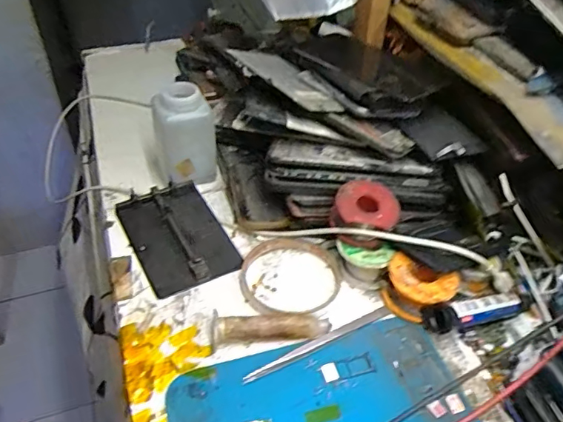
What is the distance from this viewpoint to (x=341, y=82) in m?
0.467

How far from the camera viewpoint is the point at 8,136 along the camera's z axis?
146.5 centimetres

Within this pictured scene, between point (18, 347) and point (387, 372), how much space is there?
1399mm

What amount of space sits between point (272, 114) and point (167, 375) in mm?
236

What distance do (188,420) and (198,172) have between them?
0.824 feet

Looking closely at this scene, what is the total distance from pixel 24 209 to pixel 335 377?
5.005 ft

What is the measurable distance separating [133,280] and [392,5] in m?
0.375

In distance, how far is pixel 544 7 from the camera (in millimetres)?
353

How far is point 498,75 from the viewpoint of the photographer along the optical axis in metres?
0.395

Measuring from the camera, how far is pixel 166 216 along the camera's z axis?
0.454 metres

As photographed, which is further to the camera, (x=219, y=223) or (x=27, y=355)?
(x=27, y=355)

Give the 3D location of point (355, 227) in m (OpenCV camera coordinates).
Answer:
(0.061, 0.014, 0.405)

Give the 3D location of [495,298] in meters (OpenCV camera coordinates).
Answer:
(0.167, 0.068, 0.385)

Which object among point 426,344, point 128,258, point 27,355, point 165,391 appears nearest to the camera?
point 165,391

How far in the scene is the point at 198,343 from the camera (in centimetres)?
36.8

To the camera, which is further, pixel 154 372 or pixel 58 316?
pixel 58 316

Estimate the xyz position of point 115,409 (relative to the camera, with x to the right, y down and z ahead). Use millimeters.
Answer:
(-429, 511, 1272)

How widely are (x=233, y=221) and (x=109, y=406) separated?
103.8 cm

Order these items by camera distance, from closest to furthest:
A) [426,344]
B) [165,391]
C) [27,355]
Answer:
[165,391]
[426,344]
[27,355]

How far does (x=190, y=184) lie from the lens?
1.609ft

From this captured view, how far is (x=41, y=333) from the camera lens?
1468 mm

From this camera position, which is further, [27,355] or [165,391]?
[27,355]

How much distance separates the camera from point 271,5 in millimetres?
470
